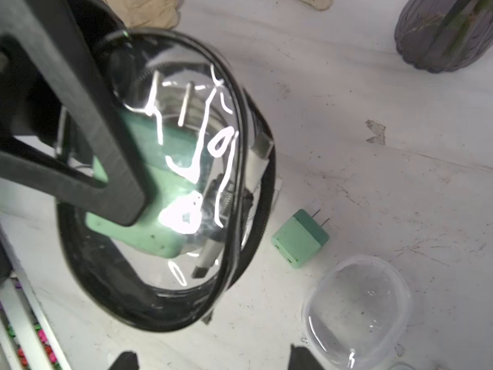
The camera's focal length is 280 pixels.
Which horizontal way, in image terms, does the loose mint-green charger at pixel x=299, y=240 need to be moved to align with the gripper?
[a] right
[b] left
b
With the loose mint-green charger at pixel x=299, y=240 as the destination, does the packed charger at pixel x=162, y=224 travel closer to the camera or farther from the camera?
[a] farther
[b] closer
a
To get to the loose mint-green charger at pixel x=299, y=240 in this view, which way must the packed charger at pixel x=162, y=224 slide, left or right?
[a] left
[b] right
b
